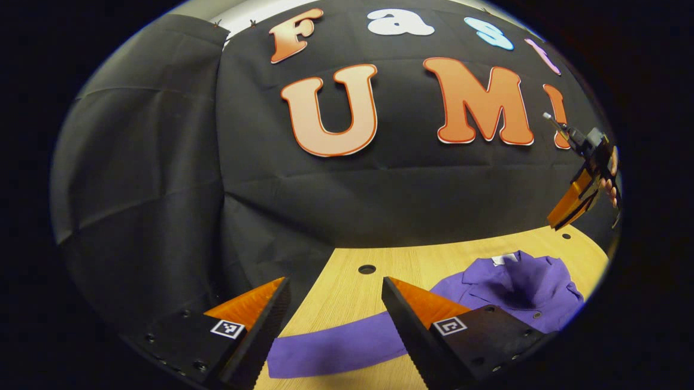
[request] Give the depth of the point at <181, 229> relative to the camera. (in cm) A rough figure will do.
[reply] 52 centimeters from the camera.
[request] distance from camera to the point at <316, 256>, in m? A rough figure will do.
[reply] Its depth is about 0.79 meters.
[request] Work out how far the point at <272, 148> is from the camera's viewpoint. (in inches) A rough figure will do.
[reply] Maybe 27 inches.
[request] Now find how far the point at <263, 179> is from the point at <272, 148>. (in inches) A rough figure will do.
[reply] ~6 inches
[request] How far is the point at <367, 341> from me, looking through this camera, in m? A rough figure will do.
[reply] I'd estimate 0.28 meters.
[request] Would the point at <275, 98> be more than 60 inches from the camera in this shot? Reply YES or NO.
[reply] NO
